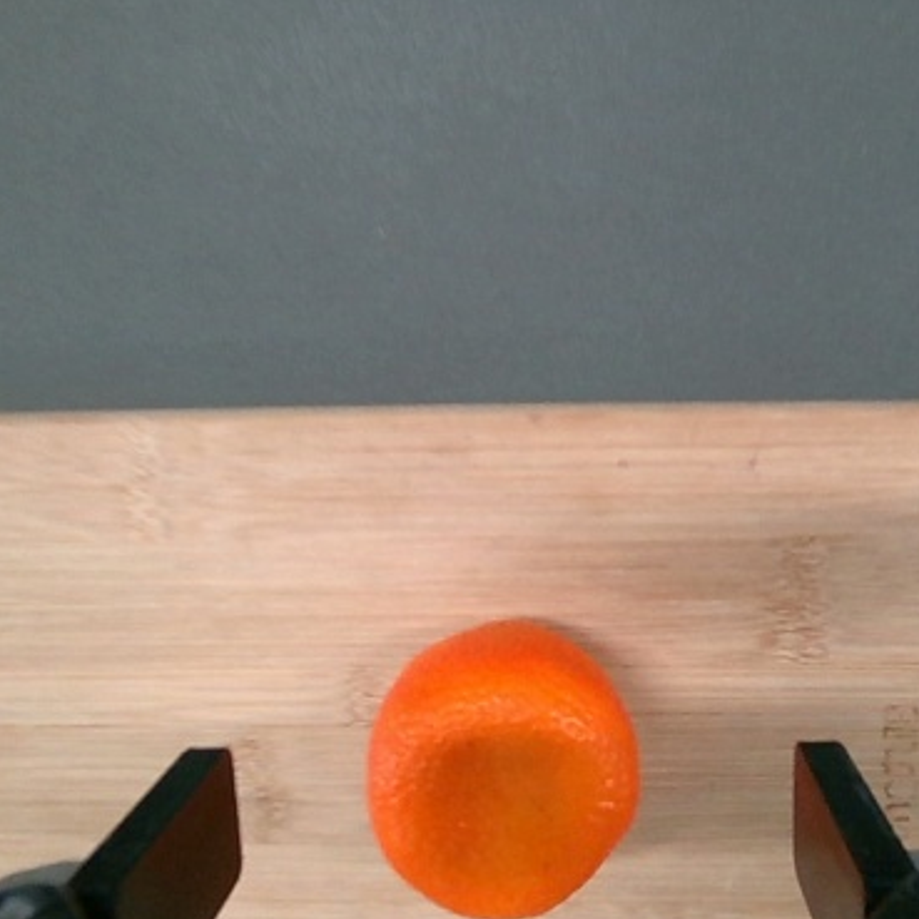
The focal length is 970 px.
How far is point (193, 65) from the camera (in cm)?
26.5
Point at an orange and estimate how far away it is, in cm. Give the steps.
Pixel: (504, 750)
Edge pixels: (400, 869), (601, 669)
Size in the image = sqrt((601 - 400)**2 + (869 - 669)**2) = 284 px
Real size ~ 6.7 cm
Distance = focal length * real size / size in the image = 970 * 6.7 / 284 = 22.9 cm
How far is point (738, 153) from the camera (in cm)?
26.4
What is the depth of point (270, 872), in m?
0.292
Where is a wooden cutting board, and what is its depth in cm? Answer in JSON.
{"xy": [93, 593], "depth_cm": 27.9}
